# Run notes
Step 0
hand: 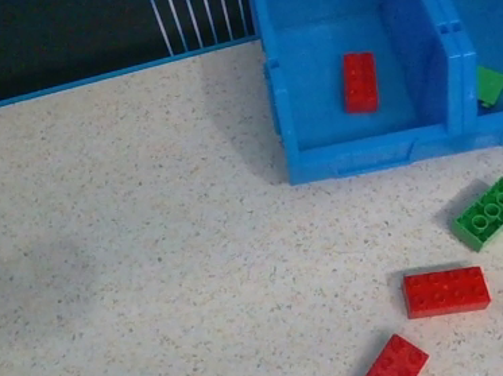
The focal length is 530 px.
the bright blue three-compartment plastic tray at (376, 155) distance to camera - 0.46 m
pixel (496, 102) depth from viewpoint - 0.52 m
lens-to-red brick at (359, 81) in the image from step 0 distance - 0.54 m
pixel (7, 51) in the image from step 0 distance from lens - 0.60 m
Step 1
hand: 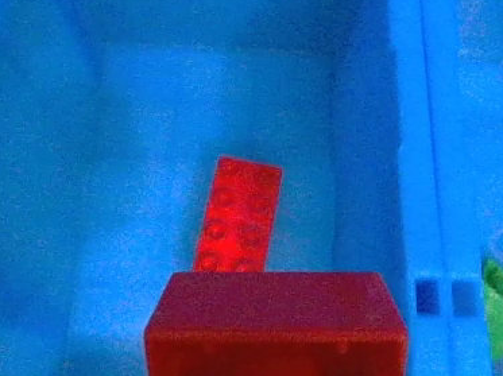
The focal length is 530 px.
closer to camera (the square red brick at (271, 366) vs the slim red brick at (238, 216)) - the square red brick
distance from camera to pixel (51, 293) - 0.23 m
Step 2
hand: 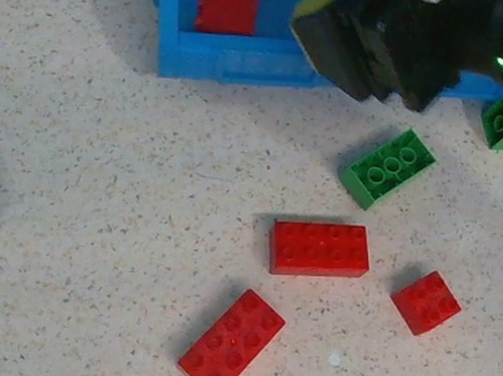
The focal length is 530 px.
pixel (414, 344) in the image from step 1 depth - 0.14 m
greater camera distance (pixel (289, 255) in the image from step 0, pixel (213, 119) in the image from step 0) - pixel (213, 119) in the image from step 0
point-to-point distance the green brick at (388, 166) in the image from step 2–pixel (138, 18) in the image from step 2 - 0.22 m
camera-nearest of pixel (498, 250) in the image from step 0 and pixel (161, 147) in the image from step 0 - pixel (498, 250) in the image from step 0
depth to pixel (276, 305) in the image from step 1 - 0.06 m
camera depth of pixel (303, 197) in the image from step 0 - 0.50 m
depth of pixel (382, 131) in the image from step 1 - 0.18 m
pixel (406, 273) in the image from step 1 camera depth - 0.15 m
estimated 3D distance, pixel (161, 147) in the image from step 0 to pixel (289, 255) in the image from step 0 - 0.19 m
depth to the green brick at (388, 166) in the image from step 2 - 0.39 m
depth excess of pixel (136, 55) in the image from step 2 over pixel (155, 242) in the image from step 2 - 0.06 m
